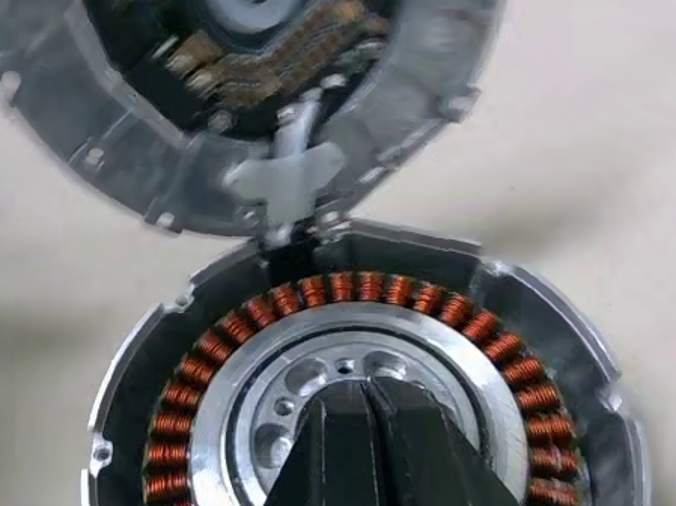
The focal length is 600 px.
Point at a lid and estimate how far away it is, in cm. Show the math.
Location: (229, 103)
Endpoints: (9, 105), (470, 105)
Span in the image = 470 - 9 = 461 px
Physical span ~ 8.3 cm
Depth = focal length * physical span / span in the image = 600 * 8.3 / 461 = 10.8 cm
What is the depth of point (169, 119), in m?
0.104
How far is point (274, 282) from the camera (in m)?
0.126
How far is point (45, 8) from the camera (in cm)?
8.9
